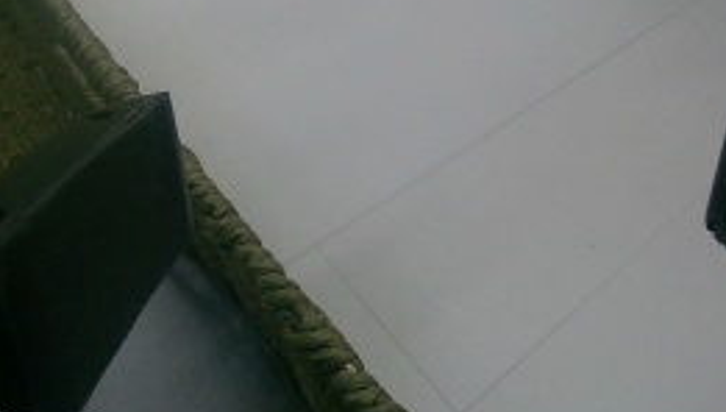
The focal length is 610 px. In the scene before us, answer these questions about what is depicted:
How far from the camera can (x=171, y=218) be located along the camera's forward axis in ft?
0.296

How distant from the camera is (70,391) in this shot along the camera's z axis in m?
0.072

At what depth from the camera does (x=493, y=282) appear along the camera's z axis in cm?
26.0

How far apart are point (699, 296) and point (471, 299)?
0.340 ft

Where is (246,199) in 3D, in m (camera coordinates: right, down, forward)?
(-0.052, -0.003, 0.280)

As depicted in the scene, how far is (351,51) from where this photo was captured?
1.102ft

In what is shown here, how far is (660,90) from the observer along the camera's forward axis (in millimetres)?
331

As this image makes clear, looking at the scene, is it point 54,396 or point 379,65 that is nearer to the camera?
point 54,396

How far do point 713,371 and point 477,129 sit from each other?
0.153 metres

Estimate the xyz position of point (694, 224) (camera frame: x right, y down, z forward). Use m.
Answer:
(0.160, 0.009, 0.281)

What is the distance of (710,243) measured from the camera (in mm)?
275

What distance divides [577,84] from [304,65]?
6.00 inches

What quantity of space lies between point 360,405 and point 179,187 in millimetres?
51

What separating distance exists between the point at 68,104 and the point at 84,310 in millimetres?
253

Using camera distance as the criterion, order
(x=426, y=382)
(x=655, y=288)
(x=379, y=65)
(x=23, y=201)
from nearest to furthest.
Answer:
(x=23, y=201) → (x=426, y=382) → (x=655, y=288) → (x=379, y=65)

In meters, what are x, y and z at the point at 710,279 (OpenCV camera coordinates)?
(0.158, 0.034, 0.264)

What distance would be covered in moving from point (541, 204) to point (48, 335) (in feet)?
0.810

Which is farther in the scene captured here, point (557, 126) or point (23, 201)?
point (557, 126)

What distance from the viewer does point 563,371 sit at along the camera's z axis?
0.786 feet

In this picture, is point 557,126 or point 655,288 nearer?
point 655,288

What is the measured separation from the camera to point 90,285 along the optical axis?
0.074m

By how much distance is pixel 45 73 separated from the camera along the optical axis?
309 millimetres

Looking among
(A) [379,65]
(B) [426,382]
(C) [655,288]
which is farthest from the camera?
(A) [379,65]
